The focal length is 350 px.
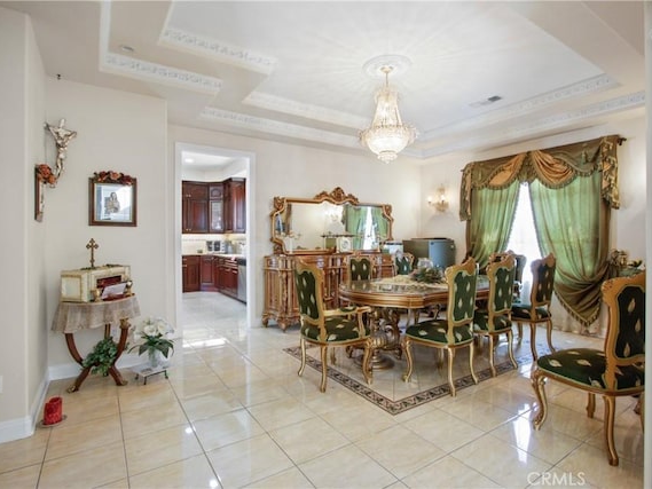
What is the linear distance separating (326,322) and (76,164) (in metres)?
2.76

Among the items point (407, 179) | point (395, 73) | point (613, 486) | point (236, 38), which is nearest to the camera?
point (613, 486)

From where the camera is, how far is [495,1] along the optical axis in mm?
2474

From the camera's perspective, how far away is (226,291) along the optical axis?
26.4 ft

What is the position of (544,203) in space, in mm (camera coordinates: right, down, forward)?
(3185, -601, 5180)

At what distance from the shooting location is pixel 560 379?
2.27 metres

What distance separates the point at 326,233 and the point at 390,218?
56.6 inches

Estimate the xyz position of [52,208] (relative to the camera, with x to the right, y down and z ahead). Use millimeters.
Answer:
(-2482, -323, 3202)

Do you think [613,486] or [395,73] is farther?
[395,73]

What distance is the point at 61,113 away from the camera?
3.22m

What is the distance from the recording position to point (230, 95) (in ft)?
13.0

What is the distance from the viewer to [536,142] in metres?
5.34

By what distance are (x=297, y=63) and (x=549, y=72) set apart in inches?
105

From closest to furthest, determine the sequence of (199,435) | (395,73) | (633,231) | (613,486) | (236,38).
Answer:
1. (613,486)
2. (199,435)
3. (236,38)
4. (395,73)
5. (633,231)

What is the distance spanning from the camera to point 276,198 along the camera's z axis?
5.35 m

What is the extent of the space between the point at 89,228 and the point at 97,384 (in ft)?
4.69

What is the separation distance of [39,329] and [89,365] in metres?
0.49

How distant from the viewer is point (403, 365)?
11.9ft

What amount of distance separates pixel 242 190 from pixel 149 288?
15.2 ft

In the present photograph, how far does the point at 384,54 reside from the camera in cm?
333

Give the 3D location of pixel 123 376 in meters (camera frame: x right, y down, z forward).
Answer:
(-1.91, 1.24, 3.32)

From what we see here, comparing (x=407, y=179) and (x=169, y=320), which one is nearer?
(x=169, y=320)

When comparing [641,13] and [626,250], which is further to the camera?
[626,250]
